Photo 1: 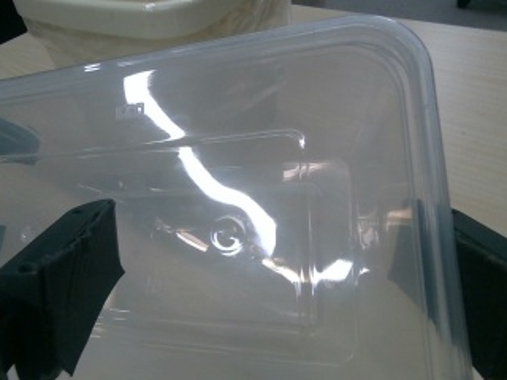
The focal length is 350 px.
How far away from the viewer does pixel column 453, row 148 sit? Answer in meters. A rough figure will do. roughly 0.31 meters
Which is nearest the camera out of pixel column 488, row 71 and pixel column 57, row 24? pixel column 57, row 24
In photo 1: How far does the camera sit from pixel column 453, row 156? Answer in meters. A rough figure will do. roughly 0.31 meters
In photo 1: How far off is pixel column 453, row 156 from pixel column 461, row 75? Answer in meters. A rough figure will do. roughly 0.14 meters
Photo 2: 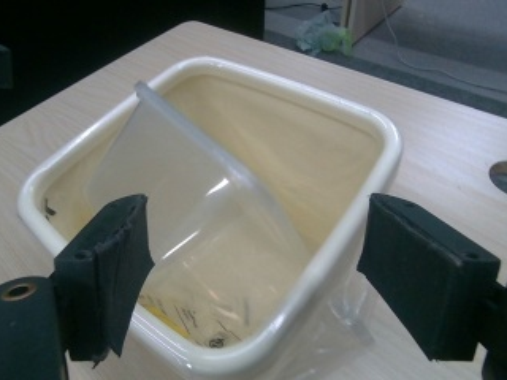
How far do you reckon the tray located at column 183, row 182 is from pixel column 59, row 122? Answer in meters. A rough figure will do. roughly 0.36 meters
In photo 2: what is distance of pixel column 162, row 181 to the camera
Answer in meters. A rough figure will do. roughly 0.19 meters
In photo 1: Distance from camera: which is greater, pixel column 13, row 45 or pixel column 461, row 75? pixel column 13, row 45
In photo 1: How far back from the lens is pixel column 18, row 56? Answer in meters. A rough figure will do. roughly 0.48 meters
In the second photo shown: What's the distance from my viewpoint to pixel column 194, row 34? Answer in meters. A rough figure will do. roughly 0.58 meters
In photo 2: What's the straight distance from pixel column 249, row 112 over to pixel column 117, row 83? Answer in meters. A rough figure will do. roughly 0.34 meters
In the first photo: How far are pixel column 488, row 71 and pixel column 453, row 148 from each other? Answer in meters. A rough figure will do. roughly 0.15 meters
